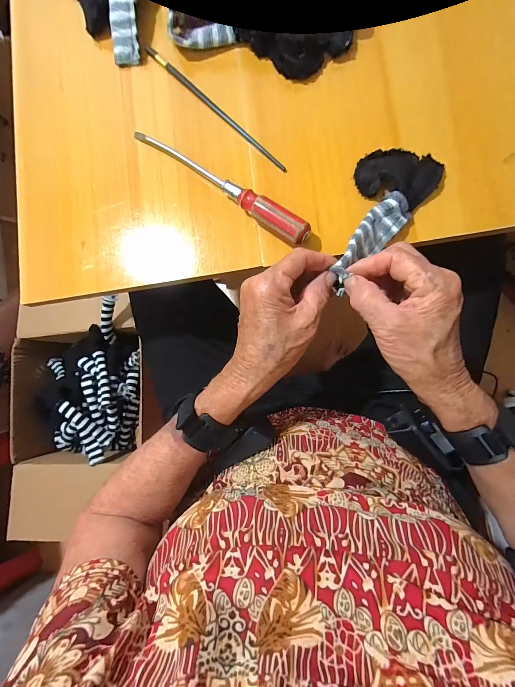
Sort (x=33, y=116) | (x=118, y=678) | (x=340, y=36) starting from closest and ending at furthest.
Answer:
(x=118, y=678), (x=340, y=36), (x=33, y=116)

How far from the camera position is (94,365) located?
59.7 centimetres

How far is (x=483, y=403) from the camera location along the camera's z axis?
0.226 meters

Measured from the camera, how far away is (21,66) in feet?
1.269

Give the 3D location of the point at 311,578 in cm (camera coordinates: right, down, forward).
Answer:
(3.5, 15.4, 19.5)

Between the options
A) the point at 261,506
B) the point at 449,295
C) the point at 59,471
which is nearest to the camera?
the point at 449,295

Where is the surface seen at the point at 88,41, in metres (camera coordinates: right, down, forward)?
(-0.219, -0.390, 0.385)

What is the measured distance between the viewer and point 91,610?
195 millimetres

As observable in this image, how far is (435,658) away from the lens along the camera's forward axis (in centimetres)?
16.1

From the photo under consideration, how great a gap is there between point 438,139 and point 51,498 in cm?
92.1

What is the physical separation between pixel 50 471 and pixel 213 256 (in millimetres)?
646

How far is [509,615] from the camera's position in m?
0.177

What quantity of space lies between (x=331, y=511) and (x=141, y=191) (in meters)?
0.387

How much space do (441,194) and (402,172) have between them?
0.048 m

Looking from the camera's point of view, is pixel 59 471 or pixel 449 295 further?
pixel 59 471

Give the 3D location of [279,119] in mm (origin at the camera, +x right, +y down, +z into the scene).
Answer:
(25, -253, 337)

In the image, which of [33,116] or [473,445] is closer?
[473,445]

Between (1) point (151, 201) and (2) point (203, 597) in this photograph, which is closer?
(2) point (203, 597)

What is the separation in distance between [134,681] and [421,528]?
19.9cm

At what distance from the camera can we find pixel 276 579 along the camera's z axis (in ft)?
0.626

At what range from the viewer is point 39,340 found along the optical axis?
67.1 cm

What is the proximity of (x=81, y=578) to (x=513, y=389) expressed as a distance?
0.920m

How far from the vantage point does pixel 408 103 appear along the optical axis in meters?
0.313
